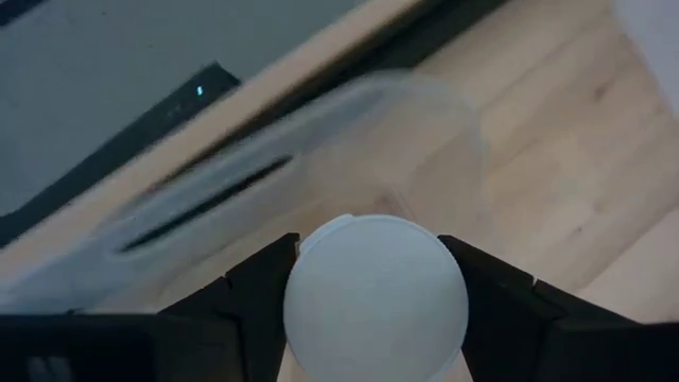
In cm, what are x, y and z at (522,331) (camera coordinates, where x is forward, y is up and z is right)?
(6.5, -2.6, 3.4)

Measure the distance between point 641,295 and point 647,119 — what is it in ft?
0.27

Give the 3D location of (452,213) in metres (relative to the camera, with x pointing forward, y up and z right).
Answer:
(0.150, -0.008, 0.048)

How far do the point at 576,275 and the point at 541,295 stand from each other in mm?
108

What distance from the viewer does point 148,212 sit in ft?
0.45

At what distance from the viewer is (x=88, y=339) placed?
0.04 meters

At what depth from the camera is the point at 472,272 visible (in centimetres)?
8.2

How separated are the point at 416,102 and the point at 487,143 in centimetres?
3.7

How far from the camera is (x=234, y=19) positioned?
0.509 feet

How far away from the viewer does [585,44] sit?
6.31 inches

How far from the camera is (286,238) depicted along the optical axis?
101 millimetres

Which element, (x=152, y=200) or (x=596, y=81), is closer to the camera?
(x=152, y=200)

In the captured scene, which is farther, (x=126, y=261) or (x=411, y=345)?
(x=126, y=261)

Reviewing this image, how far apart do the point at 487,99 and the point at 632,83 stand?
0.07m

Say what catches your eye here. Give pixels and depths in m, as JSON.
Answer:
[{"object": "white cap", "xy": [373, 278], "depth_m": 0.080}]

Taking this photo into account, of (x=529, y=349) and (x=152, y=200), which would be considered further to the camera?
(x=152, y=200)

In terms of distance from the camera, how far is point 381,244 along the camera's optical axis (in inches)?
3.19

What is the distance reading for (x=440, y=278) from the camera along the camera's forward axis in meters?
0.08
